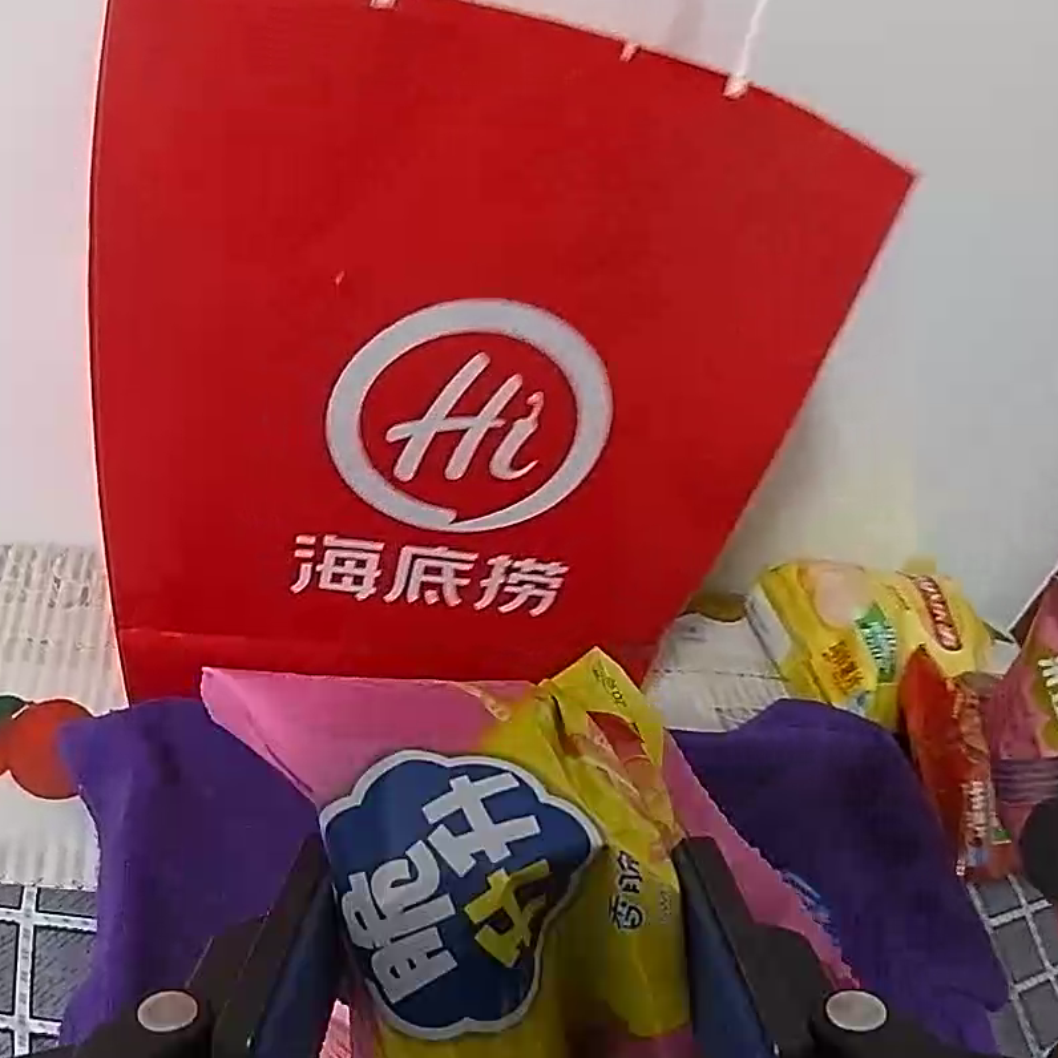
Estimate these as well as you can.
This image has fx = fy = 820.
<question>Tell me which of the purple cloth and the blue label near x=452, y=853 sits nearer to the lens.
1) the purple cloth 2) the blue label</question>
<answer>2) the blue label</answer>
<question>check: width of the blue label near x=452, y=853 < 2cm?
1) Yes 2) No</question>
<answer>2) No</answer>
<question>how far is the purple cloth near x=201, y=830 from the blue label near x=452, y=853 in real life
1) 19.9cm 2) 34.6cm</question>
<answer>1) 19.9cm</answer>
